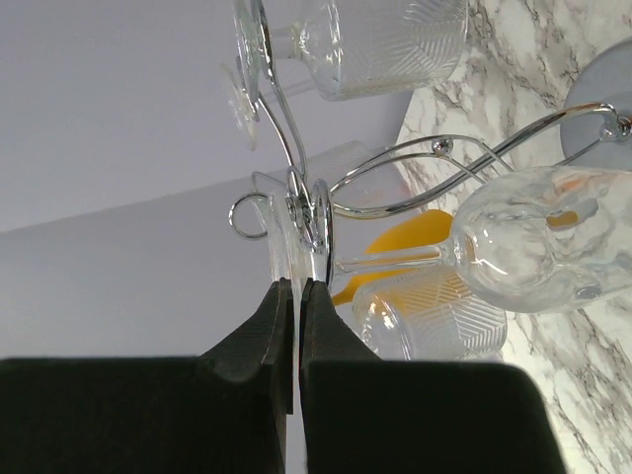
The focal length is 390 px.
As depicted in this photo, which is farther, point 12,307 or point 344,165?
point 344,165

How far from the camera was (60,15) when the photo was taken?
44.1 centimetres

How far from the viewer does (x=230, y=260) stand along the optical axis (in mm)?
705

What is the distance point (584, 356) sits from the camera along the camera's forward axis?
0.47 m

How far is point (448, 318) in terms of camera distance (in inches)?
9.11

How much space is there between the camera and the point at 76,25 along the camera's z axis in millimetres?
454

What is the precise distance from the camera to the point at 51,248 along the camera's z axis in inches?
27.13

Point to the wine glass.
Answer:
[533, 242]

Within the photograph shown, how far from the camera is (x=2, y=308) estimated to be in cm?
62.9

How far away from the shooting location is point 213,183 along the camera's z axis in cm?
77.7

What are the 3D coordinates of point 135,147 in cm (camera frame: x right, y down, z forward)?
(-30.3, -15.6, 63.6)

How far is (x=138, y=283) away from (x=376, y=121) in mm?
545

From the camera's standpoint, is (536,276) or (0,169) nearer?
(536,276)

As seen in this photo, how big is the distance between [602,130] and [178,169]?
63.2 cm

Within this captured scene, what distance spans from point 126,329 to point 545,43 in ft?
2.29

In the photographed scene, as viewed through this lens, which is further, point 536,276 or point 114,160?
point 114,160

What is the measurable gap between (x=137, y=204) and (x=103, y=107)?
0.760 ft

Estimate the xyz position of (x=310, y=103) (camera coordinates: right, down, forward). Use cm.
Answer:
(-1.5, -24.5, 68.3)
